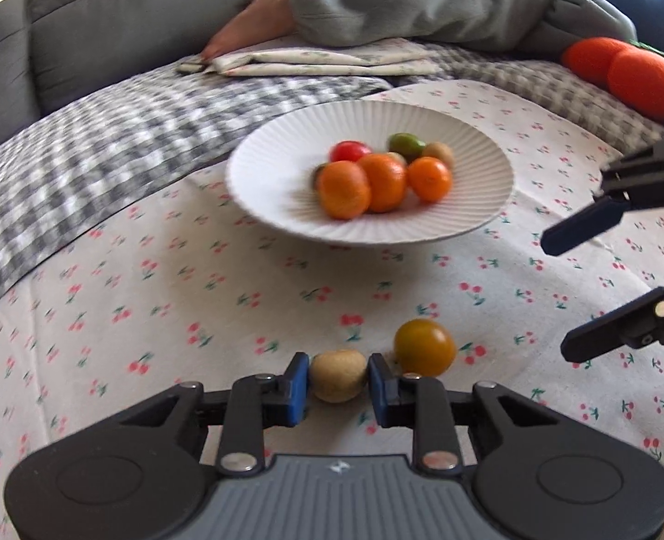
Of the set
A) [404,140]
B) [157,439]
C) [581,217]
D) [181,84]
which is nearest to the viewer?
[157,439]

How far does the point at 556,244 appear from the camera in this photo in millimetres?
174

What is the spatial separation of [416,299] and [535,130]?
30.5 cm

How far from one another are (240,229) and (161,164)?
0.131 m

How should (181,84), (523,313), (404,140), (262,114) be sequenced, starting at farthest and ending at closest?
(181,84) > (262,114) > (404,140) > (523,313)

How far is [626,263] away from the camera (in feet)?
0.672

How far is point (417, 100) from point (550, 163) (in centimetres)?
18.2

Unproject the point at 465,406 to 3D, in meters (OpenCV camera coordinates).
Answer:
(0.040, 0.040, 0.091)

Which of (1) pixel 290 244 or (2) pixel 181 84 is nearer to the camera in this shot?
(1) pixel 290 244

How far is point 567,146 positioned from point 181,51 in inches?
30.45

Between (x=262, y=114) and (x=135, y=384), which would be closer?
(x=135, y=384)

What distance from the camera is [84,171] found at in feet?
0.870

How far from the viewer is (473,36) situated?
0.470 meters

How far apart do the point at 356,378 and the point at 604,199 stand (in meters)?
0.167

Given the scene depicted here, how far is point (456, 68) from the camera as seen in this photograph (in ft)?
1.552

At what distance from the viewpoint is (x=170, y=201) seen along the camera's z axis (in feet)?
0.938

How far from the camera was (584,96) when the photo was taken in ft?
1.095

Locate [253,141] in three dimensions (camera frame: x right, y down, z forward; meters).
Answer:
(-0.067, -0.109, 0.272)

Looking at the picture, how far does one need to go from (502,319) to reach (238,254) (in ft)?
0.582

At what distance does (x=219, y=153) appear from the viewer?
1.047ft

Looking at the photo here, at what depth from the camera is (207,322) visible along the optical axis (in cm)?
19.7

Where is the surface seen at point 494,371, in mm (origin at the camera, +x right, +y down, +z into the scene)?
(87, 54, 164)

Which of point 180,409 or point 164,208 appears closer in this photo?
point 180,409
